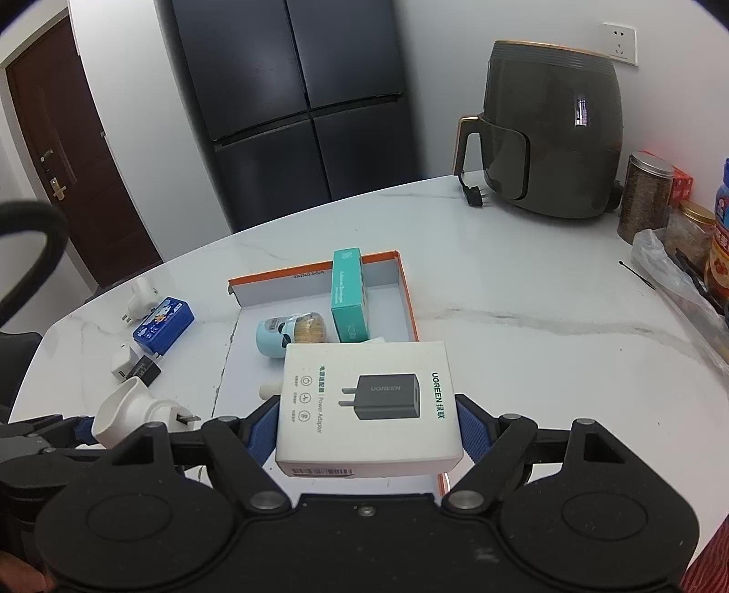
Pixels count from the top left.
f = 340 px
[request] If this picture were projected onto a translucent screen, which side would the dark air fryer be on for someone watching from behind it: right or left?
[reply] left
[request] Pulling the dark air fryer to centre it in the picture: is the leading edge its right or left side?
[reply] left
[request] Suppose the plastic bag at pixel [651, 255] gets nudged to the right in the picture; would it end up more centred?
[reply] no
